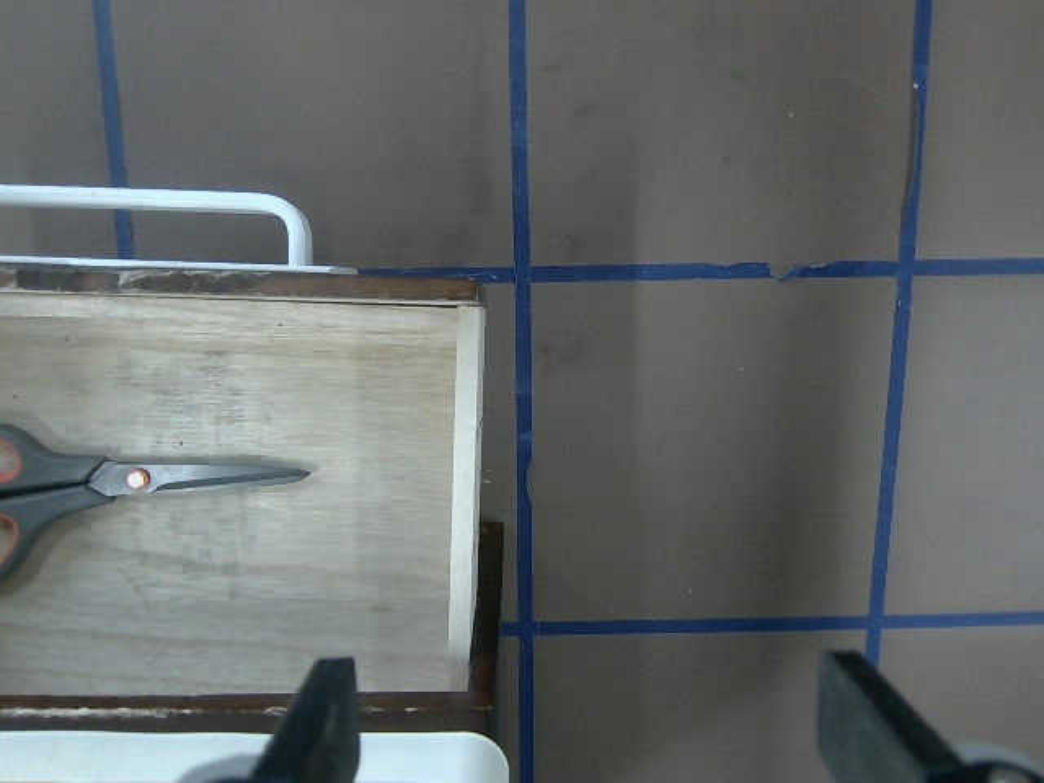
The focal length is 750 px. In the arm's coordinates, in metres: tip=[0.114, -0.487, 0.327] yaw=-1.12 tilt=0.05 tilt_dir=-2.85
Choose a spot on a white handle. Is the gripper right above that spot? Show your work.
White handle: at (12, 194)
Spot straight below the gripper: (549, 411)
Offset right in the picture ≈ -0.223 m
Offset up in the picture ≈ 0.121 m
Picture right, in the arm's axes = (cos(yaw), sin(yaw)) = (cos(-1.12), sin(-1.12)) = (0.436, -0.900)
Picture up, in the arm's axes = (-sin(yaw), cos(yaw)) = (0.900, 0.436)
Move = offset right × picture right + offset up × picture up = -0.223 × (0.436, -0.900) + 0.121 × (0.900, 0.436) = (0.012, 0.253) m
Goal = tip + move = (0.114, -0.487) + (0.012, 0.253) = (0.126, -0.234) m
Length of the move = √(0.012² + 0.253²) = 0.253 m
Lined up (within 0.02 m)? 0.253 ≥ 0.02, so no
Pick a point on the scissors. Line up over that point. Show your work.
Scissors: at (44, 485)
Spot straight below the gripper: (549, 411)
Offset right in the picture ≈ -0.234 m
Offset up in the picture ≈ -0.007 m
Picture right, in the arm's axes = (cos(yaw), sin(yaw)) = (cos(-1.12), sin(-1.12)) = (0.436, -0.900)
Picture up, in the arm's axes = (-sin(yaw), cos(yaw)) = (0.900, 0.436)
Move = offset right × picture right + offset up × picture up = -0.234 × (0.436, -0.900) + (-0.007) × (0.900, 0.436) = (-0.108, 0.208) m
Goal = tip + move = (0.114, -0.487) + (-0.108, 0.208) = (0.006, -0.279) m
Length of the move = √((-0.108)² + 0.208²) = 0.234 m
Lined up before the move (within 0.02 m)? 0.234 ≥ 0.02, so no
